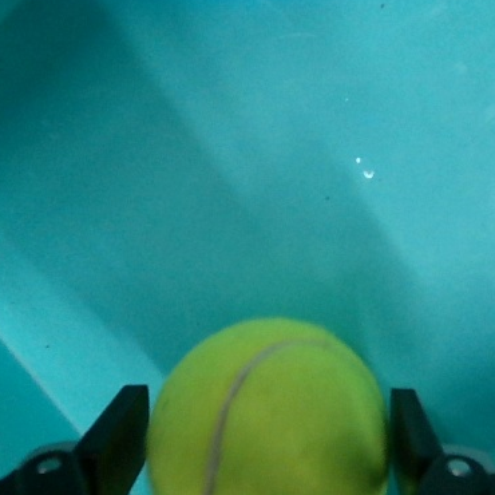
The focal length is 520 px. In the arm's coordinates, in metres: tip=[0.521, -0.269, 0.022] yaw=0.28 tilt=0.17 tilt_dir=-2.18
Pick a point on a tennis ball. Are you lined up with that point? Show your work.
Tennis ball: pixel (266, 438)
Going straight down, the gripper lands at: (272, 408)
Gap right in the picture ~ 0.005 m
Gap up in the picture ~ 0.015 m (measured in the arm's xy plane; from this camera angle, the point appears below the landing spot)
Picture right, in the arm's axes = (cos(yaw), sin(yaw)) = (cos(0.28), sin(0.28)) = (0.961, 0.276)
Picture up, in the arm's axes = (-sin(yaw), cos(yaw)) = (-0.276, 0.961)
Move = gap right * picture right + gap up * picture up = 0.005 * (0.961, 0.276) + 0.015 * (-0.276, 0.961) = (0.001, 0.016) m
Goal = tip + move = (0.521, -0.269) + (0.001, 0.016) = (0.522, -0.253) m
Length of the move = sqrt(0.001**2 + 0.016**2) = 0.016 m
Lined up (within 0.02 m)? 0.016 < 0.02, so yes
